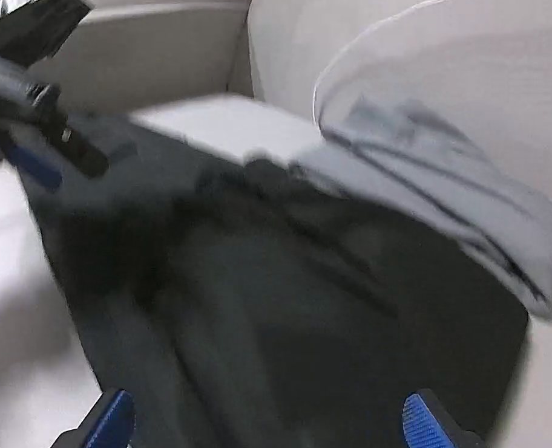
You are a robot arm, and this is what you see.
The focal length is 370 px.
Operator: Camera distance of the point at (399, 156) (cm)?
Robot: 43.2cm
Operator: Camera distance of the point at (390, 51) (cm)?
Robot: 52.4cm
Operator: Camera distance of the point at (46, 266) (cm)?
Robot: 24.5cm
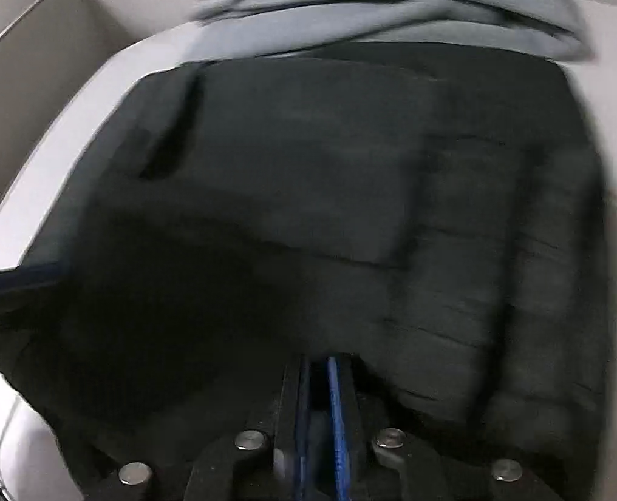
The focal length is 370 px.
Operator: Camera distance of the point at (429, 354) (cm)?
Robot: 10.8cm
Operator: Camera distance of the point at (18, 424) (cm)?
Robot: 16.8cm
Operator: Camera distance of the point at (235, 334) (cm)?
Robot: 13.3cm
